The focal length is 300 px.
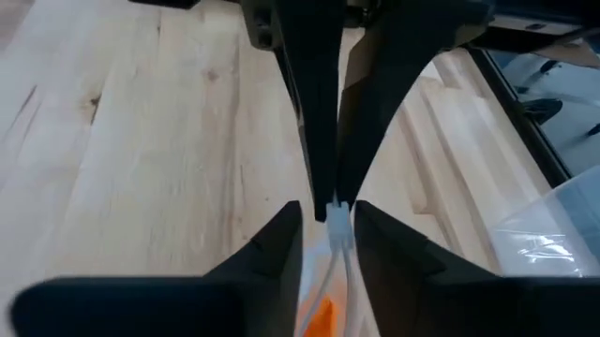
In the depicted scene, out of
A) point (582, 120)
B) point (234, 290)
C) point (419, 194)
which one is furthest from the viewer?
point (582, 120)

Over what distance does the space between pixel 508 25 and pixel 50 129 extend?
33.0 centimetres

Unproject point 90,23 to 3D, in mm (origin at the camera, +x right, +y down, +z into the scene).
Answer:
(-234, -161, 338)

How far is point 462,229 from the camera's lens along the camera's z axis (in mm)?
322

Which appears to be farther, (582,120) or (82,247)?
(582,120)

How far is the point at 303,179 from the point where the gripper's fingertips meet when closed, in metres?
0.194

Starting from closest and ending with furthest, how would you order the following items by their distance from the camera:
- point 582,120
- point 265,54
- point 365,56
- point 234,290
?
point 234,290, point 365,56, point 265,54, point 582,120

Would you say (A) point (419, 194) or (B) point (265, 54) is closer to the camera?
(A) point (419, 194)

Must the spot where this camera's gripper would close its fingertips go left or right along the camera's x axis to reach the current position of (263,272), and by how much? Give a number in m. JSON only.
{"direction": "left", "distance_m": 0.017}

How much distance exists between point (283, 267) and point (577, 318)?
0.045m

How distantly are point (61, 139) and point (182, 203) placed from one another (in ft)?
0.387

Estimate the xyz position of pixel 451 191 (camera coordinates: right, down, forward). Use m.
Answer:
(0.174, 0.028, 0.347)

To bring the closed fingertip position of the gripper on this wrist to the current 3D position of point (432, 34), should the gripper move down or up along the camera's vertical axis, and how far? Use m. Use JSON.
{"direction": "up", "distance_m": 0.058}

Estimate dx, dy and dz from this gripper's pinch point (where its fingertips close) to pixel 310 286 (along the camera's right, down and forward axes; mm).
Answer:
(-1, 79, 140)

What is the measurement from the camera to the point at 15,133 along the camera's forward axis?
25.2cm

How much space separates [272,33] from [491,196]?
35.7 cm

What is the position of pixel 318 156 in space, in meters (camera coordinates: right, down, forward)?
(0.006, -0.004, 0.103)

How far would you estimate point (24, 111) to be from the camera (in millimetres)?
263

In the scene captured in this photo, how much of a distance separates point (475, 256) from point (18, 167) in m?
0.417

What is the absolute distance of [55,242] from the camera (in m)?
0.217

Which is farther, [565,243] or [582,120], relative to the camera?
[582,120]

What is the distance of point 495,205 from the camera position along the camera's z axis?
1.163 feet

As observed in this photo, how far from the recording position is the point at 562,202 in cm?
38.6

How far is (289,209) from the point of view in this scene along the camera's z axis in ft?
0.316

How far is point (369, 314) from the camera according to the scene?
25.0cm

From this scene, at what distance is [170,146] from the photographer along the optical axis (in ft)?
0.930

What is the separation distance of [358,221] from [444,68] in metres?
0.479
